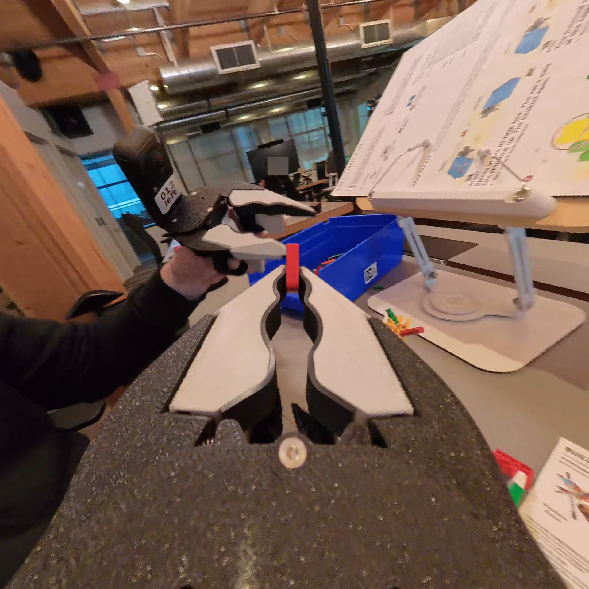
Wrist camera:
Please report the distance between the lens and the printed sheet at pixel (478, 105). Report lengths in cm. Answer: Around 28.0 cm
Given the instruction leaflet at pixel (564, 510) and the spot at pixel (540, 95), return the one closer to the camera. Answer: The instruction leaflet at pixel (564, 510)
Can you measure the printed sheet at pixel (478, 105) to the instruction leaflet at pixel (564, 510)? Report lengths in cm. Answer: Around 37.5 cm
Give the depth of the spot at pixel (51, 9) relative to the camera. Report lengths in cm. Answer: Around 290.9 cm
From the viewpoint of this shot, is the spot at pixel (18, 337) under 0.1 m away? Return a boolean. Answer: False
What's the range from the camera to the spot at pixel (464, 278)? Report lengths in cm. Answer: Around 42.1 cm
